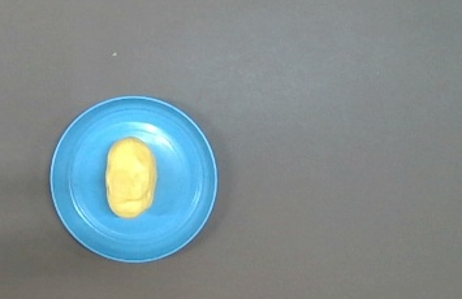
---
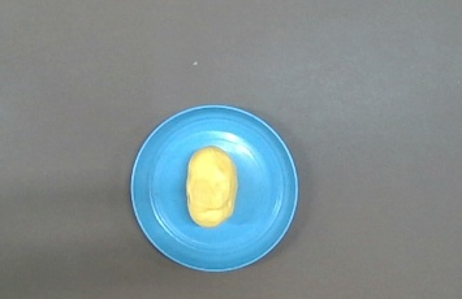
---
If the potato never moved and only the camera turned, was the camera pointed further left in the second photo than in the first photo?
yes
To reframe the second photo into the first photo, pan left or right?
right
